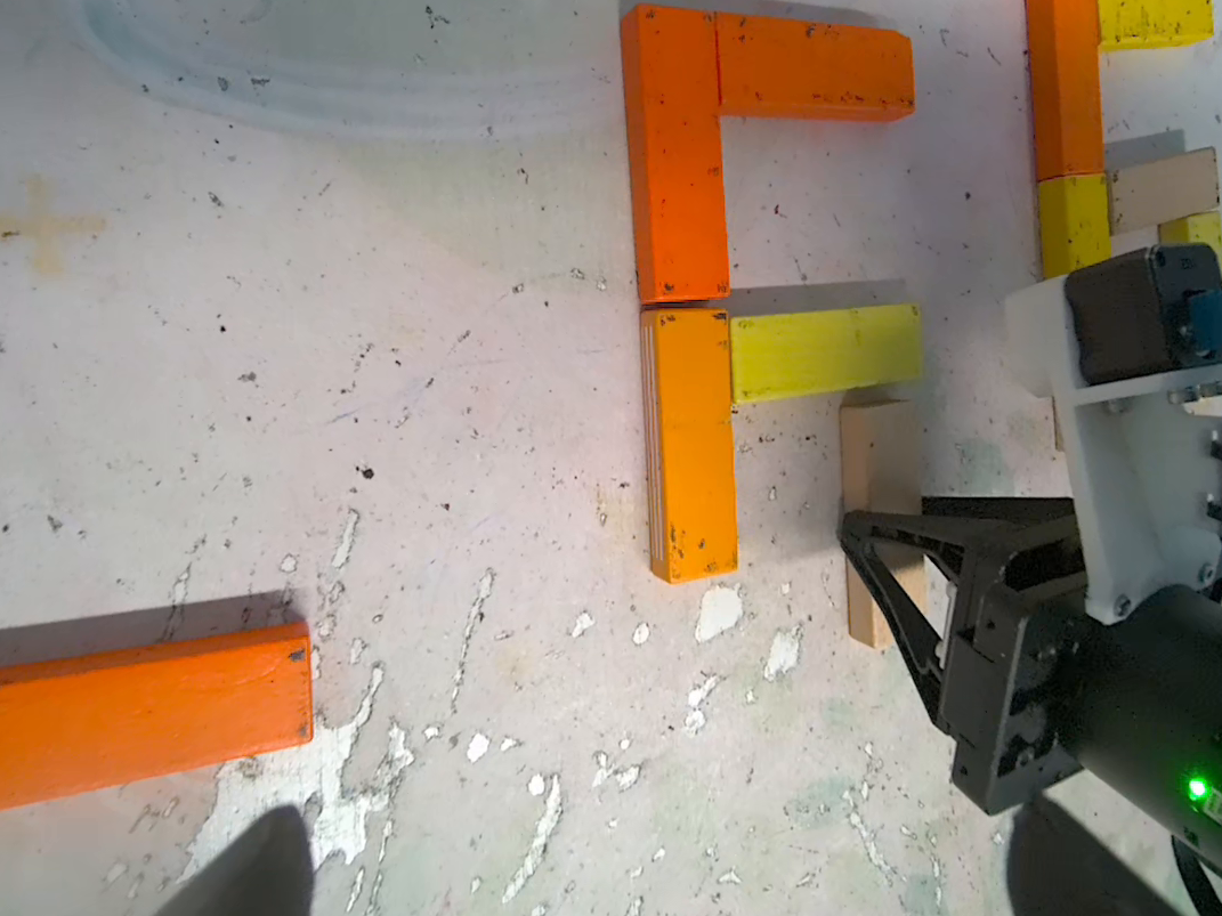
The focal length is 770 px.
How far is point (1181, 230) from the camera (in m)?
0.378
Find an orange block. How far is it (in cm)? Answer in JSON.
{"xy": [671, 156], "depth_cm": 25.1}
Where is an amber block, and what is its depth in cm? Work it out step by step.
Location: (693, 478)
Opposite edges: (646, 447), (735, 443)
Apparent size = sqrt((735 - 646)^2 + (447 - 443)^2) = 89 px
True size ≈ 3.2 cm
Distance = focal length * true size / apparent size = 770 * 3.2 / 89 = 27.7 cm
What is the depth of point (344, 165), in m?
0.220
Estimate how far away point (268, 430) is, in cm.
21.5
